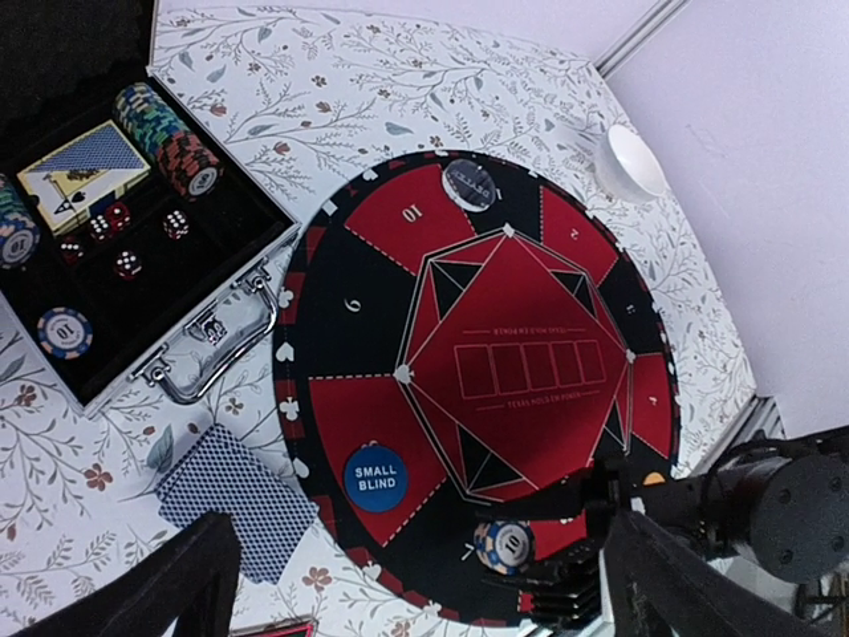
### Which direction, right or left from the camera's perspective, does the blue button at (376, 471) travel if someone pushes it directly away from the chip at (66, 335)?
right

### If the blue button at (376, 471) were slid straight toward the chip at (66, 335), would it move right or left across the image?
left

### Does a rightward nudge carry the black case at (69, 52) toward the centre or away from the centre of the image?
toward the centre

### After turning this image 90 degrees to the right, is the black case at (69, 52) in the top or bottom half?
top

